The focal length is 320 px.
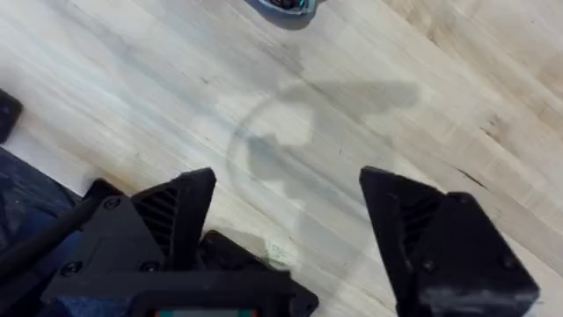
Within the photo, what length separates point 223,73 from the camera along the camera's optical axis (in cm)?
41.8

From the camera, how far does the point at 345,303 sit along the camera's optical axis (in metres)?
0.49

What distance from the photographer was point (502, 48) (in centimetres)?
41.0

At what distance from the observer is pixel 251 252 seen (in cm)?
47.3

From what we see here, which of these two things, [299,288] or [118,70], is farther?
[299,288]

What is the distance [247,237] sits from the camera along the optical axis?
1.536ft

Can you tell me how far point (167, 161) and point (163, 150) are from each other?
17 millimetres

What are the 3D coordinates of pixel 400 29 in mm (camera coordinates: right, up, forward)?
(146, 157, 405)

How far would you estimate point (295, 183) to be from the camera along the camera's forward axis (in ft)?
1.48

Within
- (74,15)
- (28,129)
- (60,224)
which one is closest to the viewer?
(60,224)

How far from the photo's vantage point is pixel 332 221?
46.3 centimetres

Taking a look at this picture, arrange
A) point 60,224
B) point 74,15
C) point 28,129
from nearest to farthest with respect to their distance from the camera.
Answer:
point 60,224
point 74,15
point 28,129

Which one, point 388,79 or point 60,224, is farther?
point 388,79

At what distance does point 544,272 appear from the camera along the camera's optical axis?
480 millimetres

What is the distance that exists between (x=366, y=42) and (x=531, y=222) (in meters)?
0.35

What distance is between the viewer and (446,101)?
1.393 feet

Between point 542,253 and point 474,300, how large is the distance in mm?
504

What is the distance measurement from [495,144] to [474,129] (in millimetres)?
38

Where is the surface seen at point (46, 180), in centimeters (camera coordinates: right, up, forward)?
(-102.1, -11.5, 137.0)

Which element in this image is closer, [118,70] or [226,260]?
[118,70]

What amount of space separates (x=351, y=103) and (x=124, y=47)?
11.88 inches

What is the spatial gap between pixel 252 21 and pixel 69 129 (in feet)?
0.94

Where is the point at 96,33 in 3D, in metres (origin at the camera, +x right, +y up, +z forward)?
(-0.240, 0.153, 0.408)
